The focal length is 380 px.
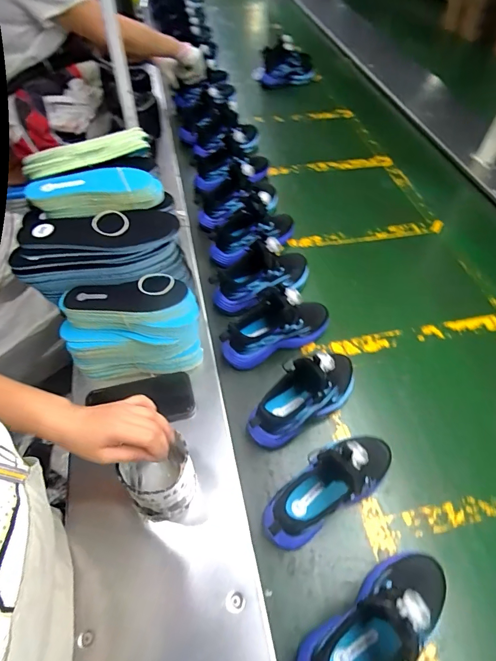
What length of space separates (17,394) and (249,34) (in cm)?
181.1

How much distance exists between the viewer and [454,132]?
124.4 centimetres

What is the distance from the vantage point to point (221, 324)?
740mm

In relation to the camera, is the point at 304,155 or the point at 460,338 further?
the point at 304,155

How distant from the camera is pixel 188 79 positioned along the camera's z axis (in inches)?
46.57

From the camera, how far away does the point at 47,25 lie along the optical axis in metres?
0.97

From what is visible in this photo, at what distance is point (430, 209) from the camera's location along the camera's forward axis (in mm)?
957

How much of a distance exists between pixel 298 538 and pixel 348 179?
910mm

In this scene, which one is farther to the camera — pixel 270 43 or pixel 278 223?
pixel 270 43

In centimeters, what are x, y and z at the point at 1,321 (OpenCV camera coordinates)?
(-57.2, -2.1, 88.5)

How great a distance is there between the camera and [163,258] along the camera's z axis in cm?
58.1

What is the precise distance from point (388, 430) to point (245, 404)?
0.24 m

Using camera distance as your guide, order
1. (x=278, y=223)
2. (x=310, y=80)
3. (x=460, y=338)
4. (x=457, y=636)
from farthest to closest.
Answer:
(x=310, y=80) > (x=278, y=223) > (x=460, y=338) > (x=457, y=636)

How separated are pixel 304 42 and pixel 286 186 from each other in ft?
3.41

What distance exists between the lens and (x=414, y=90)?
1402 mm

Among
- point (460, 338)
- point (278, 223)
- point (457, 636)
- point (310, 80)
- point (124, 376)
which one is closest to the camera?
point (457, 636)

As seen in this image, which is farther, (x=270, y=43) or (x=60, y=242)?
(x=270, y=43)

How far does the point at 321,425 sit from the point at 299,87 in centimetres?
123.8

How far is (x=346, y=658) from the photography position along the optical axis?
426 millimetres

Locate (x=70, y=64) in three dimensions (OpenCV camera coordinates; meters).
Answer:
(-0.495, -0.741, 1.064)

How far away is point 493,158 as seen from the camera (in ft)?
3.50

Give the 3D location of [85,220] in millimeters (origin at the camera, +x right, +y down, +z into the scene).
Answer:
(-242, -164, 568)

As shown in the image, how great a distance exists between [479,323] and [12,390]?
2.607ft
